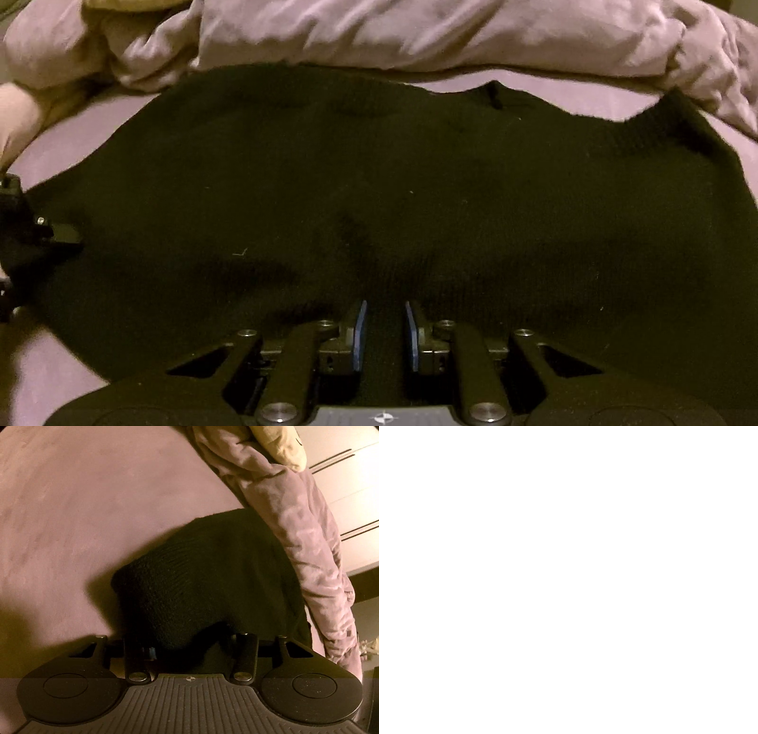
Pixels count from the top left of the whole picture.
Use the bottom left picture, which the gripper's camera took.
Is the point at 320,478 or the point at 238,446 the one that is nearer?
the point at 238,446

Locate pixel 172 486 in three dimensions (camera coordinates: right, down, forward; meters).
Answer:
(-0.023, -0.129, 0.208)

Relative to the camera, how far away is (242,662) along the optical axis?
0.07 m

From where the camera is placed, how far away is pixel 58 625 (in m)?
0.09

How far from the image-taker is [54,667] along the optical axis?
5.3cm

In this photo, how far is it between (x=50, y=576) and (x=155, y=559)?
78 millimetres

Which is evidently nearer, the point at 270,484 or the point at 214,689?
the point at 214,689

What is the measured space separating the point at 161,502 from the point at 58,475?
121mm

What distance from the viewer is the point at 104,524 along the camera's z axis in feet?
0.44

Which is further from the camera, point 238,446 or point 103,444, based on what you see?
point 238,446

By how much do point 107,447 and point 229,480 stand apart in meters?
0.27

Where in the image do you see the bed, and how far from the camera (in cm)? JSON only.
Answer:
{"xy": [83, 509], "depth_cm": 12.2}

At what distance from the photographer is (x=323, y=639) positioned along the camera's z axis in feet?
1.68

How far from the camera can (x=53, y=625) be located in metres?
0.09

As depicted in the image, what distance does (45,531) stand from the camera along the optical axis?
96mm

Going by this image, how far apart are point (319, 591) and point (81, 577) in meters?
0.52

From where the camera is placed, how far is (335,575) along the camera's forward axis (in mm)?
392

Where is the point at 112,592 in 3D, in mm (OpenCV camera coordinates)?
(-59, 7, 125)
